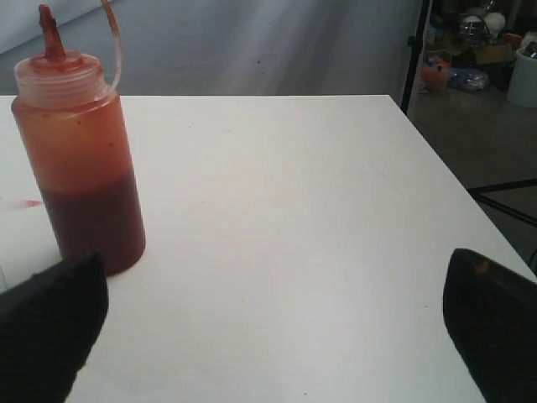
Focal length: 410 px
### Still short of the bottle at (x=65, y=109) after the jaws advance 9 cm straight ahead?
Yes

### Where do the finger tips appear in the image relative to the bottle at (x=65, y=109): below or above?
Below

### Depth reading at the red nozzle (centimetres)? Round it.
28

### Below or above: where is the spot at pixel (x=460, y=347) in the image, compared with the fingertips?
Below

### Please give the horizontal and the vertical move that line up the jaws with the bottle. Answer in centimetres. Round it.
left: 13 / up: 3

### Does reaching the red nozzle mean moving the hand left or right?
left

